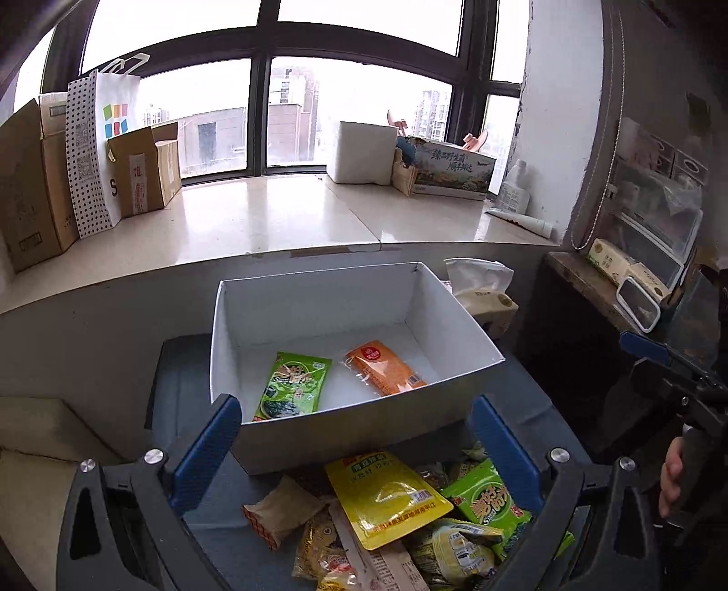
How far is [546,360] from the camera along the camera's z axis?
106.3 centimetres

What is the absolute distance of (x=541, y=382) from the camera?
3.146 feet

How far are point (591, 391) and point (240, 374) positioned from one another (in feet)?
4.26

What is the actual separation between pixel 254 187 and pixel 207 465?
0.72 meters

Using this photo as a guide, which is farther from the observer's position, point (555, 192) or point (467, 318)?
point (555, 192)

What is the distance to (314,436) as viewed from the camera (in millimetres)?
229

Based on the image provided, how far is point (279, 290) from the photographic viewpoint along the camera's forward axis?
359 millimetres

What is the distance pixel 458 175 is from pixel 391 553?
859 millimetres

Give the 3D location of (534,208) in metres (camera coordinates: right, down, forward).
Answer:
(0.513, -0.312, 0.657)

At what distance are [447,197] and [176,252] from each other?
72.1 cm

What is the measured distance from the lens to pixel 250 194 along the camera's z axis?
58.5 cm

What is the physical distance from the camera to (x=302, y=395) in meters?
0.33

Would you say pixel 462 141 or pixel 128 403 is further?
pixel 462 141

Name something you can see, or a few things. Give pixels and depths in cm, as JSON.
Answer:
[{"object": "small tan packet", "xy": [281, 509], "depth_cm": 21.8}, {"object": "green seaweed packet", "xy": [293, 384], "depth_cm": 33.9}, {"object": "yellow pouch", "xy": [387, 498], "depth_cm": 21.5}, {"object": "orange packet", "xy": [385, 368], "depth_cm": 37.7}, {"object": "white box", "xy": [354, 318], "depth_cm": 43.3}]

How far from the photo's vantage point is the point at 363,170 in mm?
695

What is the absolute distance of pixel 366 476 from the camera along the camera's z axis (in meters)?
0.24

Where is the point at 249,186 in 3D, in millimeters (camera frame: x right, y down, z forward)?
(-293, -343, 648)

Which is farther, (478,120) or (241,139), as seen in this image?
(478,120)
